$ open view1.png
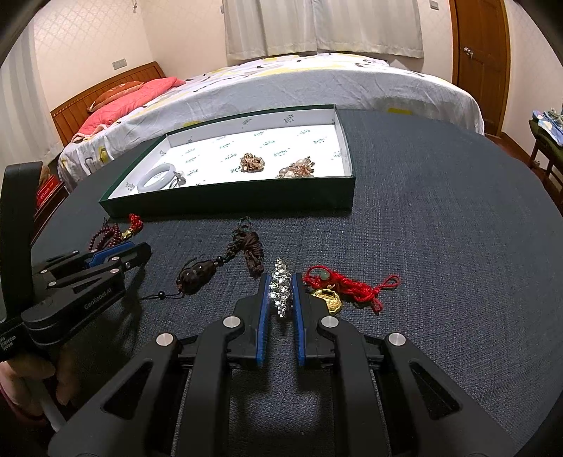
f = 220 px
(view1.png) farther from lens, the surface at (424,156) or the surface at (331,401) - the surface at (424,156)
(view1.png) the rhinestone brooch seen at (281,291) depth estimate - 12.1 cm
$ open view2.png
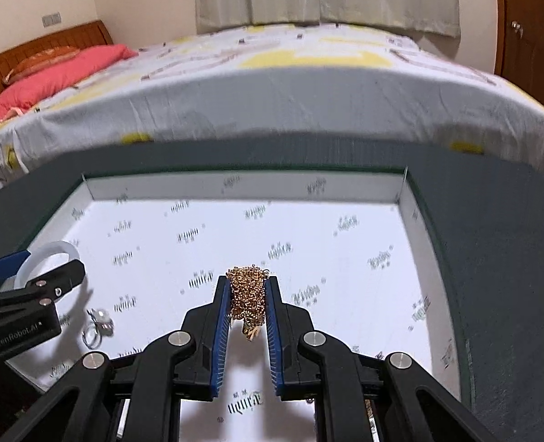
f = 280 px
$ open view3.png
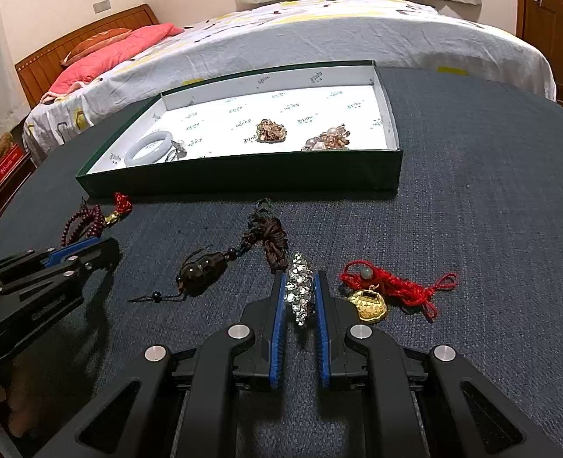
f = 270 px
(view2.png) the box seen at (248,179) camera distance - 23.4 cm
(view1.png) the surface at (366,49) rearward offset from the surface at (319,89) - 73.2 cm
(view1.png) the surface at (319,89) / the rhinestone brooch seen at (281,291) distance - 49.3 cm
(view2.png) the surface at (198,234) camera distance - 21.9 cm
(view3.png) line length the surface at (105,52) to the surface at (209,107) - 125.0 cm
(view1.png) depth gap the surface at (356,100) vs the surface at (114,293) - 32.8 cm
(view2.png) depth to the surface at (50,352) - 13.7 cm
